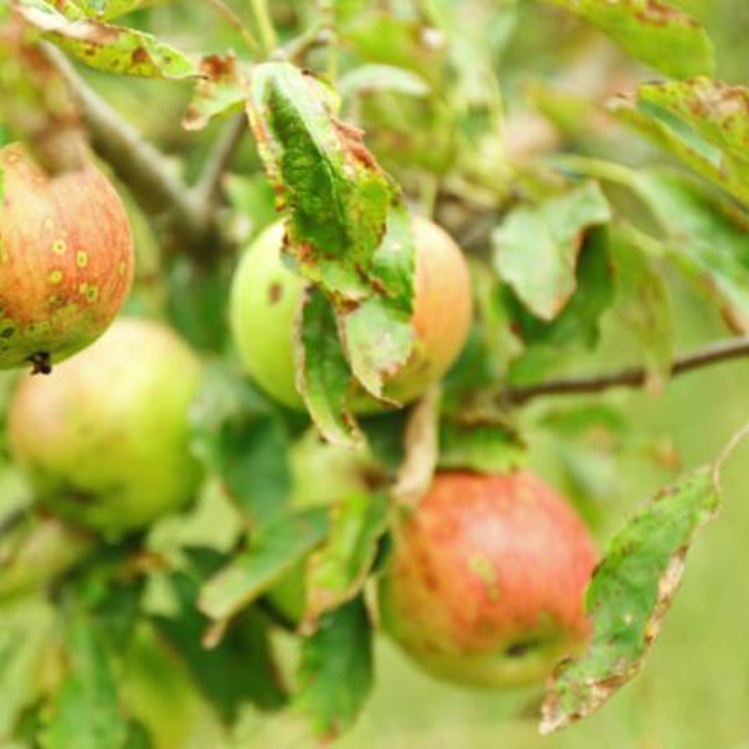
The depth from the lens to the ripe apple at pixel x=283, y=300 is 59.0 cm.
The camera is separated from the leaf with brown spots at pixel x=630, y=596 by 52.6 cm.
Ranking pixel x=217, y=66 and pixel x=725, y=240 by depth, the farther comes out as pixel x=725, y=240.
